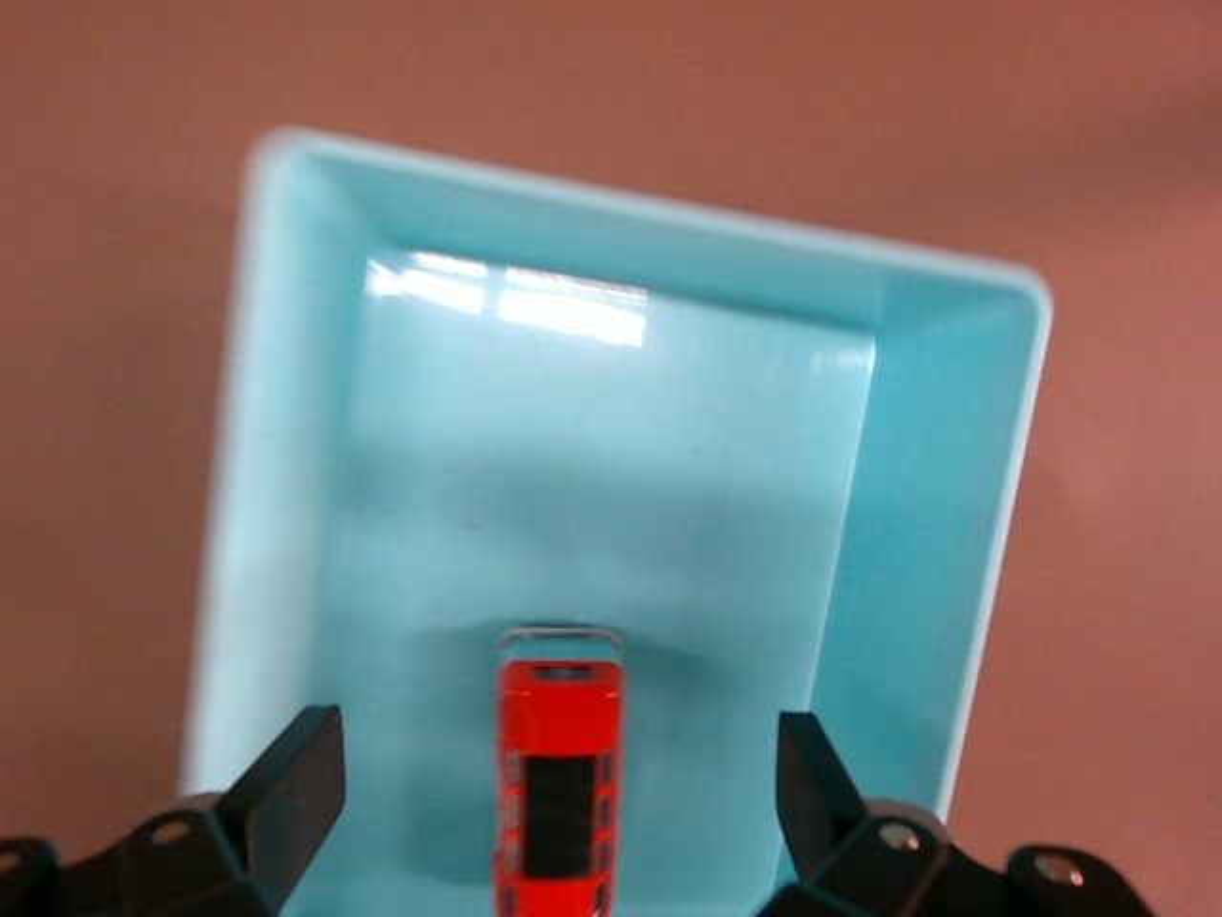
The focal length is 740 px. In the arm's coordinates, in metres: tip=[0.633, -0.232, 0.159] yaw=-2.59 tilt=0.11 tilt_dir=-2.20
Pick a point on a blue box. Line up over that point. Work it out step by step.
Blue box: at (722, 438)
Where the gripper would land: (551, 572)
Error right in the picture: about 0.075 m
Error up in the picture: about 0.057 m
Picture right, in the arm's axes = (cos(yaw), sin(yaw)) = (cos(-2.59), sin(-2.59)) = (-0.852, -0.524)
Picture up, in the arm's axes = (-sin(yaw), cos(yaw)) = (0.524, -0.852)
Move = error right * picture right + error up * picture up = 0.075 * (-0.852, -0.524) + 0.057 * (0.524, -0.852) = (-0.034, -0.088) m
New position = tip + move = (0.633, -0.232) + (-0.034, -0.088) = (0.599, -0.320) m
Distance to move = sqrt((-0.034)^2 + (-0.088)^2) = 0.094 m
Lined up to begin with (within 0.02 m)? 0.094 >= 0.02, so no
